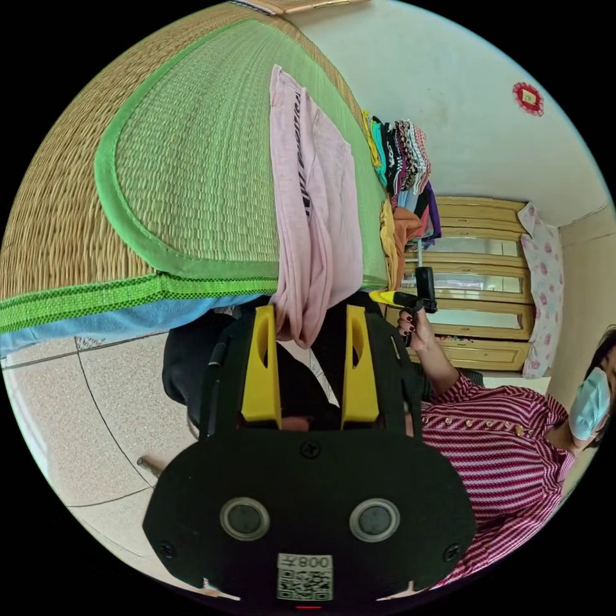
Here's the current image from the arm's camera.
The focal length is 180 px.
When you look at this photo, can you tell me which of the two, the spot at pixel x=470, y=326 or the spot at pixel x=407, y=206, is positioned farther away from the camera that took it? The spot at pixel x=470, y=326.
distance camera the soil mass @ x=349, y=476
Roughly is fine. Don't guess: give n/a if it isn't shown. n/a
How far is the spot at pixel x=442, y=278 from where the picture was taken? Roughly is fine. 1545 mm.
